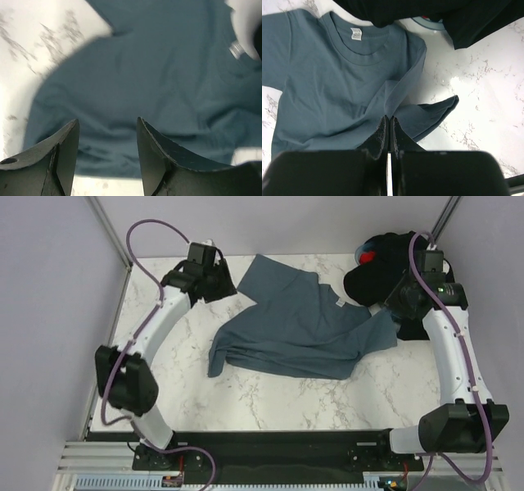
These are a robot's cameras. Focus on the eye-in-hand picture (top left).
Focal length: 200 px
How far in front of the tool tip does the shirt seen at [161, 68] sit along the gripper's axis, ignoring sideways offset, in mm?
~209 millimeters.
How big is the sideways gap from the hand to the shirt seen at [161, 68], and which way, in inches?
4.1 inches right.
